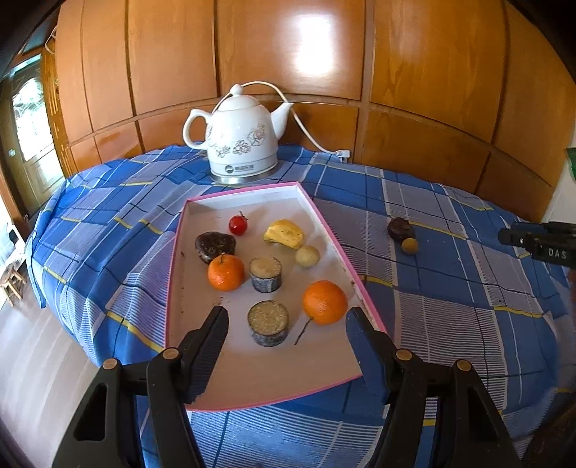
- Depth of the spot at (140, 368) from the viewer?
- about 6.5 cm
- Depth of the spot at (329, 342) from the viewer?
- about 18.9 cm
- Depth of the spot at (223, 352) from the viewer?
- about 18.1 cm
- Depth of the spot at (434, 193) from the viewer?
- about 41.5 cm
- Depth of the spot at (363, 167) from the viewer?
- about 48.4 cm
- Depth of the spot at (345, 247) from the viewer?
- about 28.2 cm
